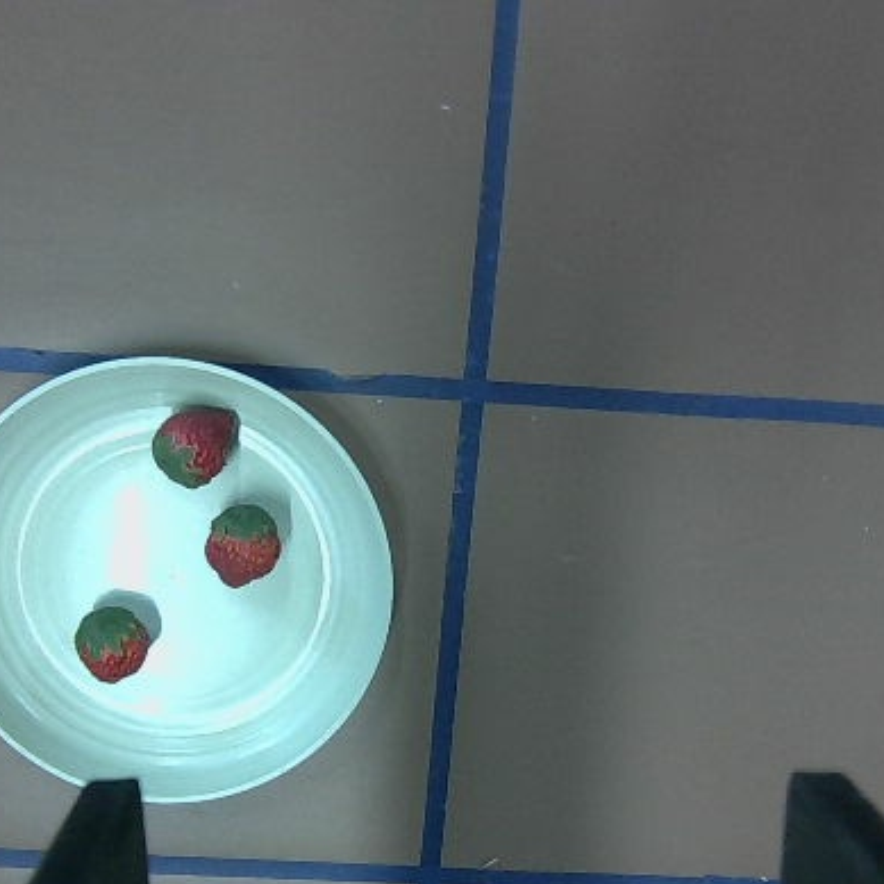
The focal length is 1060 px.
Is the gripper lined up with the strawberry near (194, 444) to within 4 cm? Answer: no
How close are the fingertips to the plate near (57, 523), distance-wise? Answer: Straight-line range from the fingertips to the plate near (57, 523): 34.8 cm.
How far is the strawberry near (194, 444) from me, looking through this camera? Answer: From the lens, the strawberry near (194, 444) is about 42.9 cm away.
